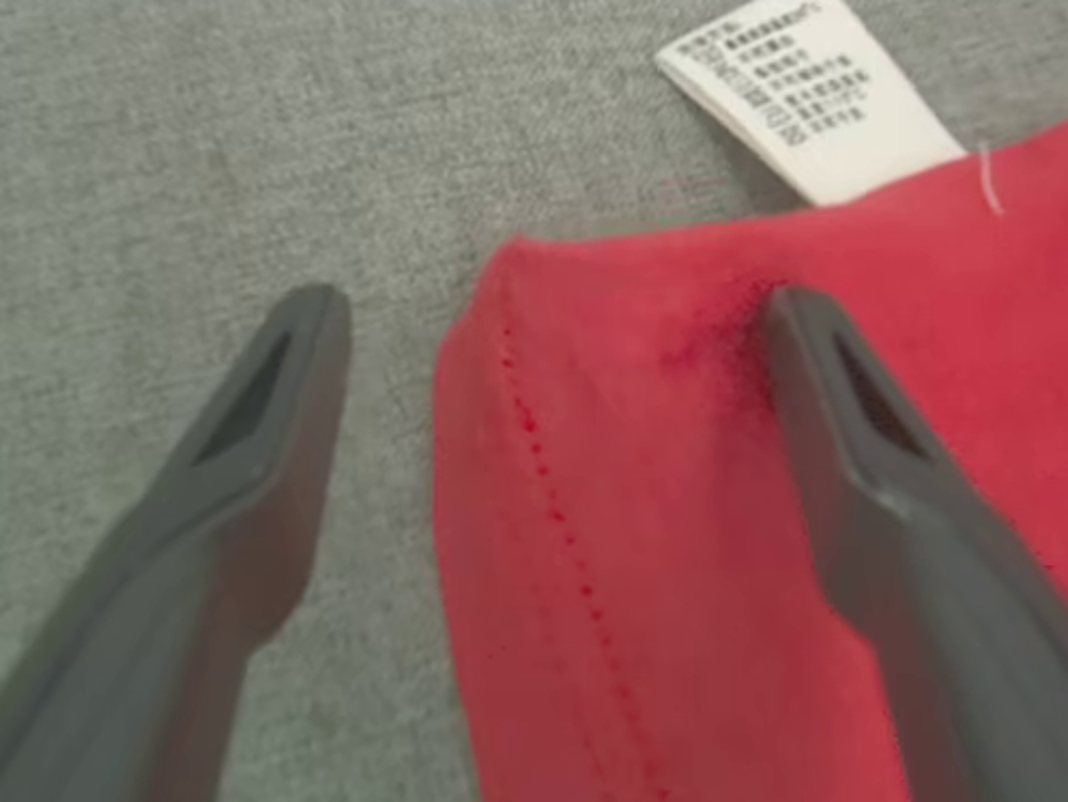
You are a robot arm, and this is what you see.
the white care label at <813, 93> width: 29 mm
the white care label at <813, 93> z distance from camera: 129 mm
